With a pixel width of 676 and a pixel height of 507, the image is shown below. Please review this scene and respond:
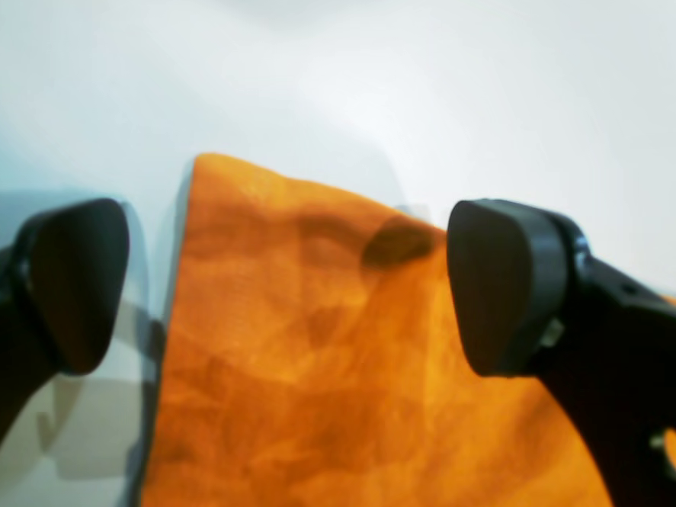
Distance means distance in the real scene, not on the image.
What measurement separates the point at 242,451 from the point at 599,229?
0.475 ft

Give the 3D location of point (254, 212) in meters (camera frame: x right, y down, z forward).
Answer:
(-0.025, -0.012, 0.120)

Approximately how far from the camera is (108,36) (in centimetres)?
10.6

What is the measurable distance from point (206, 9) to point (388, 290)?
0.10m

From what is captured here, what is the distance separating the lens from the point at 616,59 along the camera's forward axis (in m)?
0.14

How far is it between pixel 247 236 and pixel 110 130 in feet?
0.16

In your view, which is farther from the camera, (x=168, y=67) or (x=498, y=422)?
(x=498, y=422)

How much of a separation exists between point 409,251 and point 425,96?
4.8 cm

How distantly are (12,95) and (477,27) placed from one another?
0.447ft

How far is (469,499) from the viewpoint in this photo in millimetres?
161

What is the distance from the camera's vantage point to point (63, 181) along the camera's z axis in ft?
0.36

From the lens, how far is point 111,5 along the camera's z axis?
105 mm

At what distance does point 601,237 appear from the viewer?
0.16 m

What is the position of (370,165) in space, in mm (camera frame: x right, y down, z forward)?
(10, -27, 130)

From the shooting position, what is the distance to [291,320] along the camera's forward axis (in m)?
0.13

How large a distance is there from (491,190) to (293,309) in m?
0.08

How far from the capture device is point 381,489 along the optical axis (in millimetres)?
148

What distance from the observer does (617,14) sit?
14.2 cm

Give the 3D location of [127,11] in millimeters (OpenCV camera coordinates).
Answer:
(-57, -66, 106)
